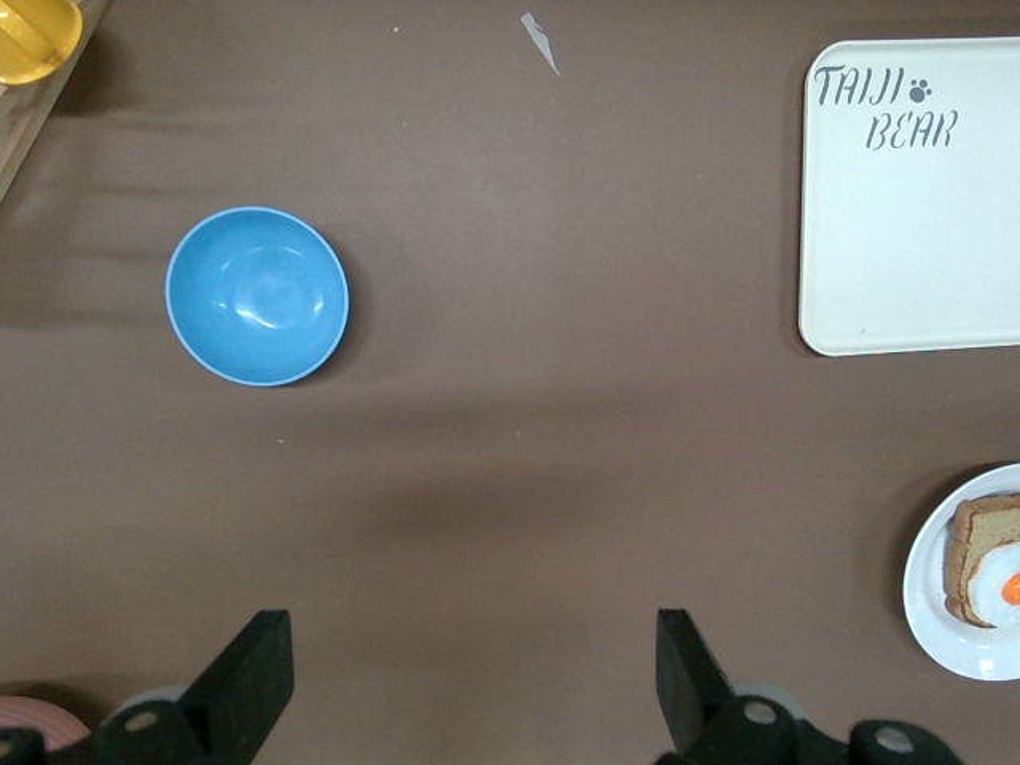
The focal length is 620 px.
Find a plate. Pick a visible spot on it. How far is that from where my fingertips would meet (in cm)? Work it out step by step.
Where the fingertips would meet: at (476, 623), depth ≈ 16.4 cm
Plate: at (912, 139), depth ≈ 52.9 cm
Forward = object depth − fingertip depth = 52.9 − 16.4 = 36.5 cm
Right of the fingertips ≈ 35.4 cm
Down from the fingertips ≈ -27.9 cm
Straight-line distance = √(forward² + right² + down²) = √(36.5² + 35.4² + (-27.9)²) = 58.0 cm
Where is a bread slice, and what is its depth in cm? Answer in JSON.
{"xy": [985, 521], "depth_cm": 55.1}
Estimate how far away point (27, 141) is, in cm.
46.9
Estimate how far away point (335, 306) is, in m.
0.50
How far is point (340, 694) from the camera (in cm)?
57.9
